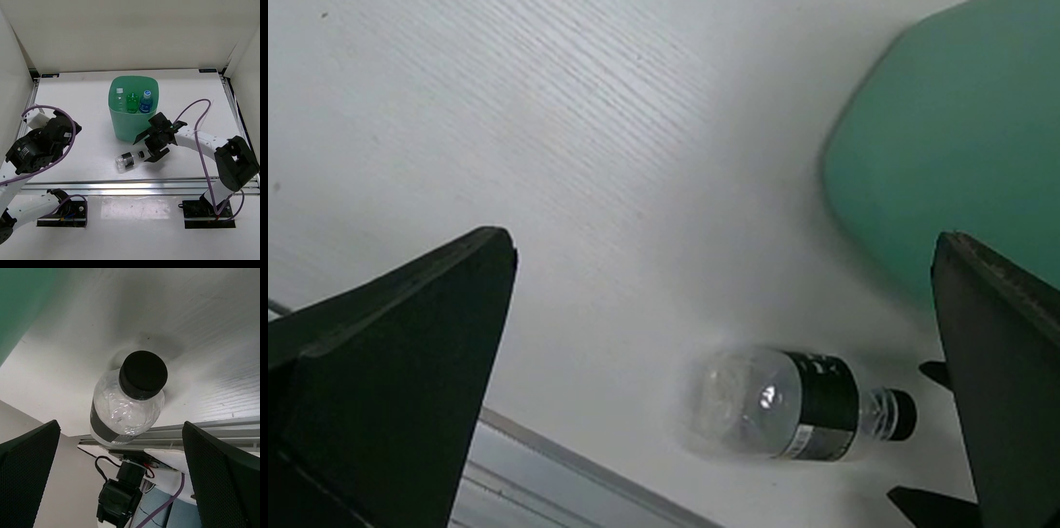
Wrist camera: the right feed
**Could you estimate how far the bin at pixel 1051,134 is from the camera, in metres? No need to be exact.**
0.32m

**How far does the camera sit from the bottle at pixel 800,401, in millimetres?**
422mm

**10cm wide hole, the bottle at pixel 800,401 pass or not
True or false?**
true

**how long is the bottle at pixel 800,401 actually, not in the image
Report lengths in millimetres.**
149mm

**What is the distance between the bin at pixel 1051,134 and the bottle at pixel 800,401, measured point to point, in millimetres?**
204mm

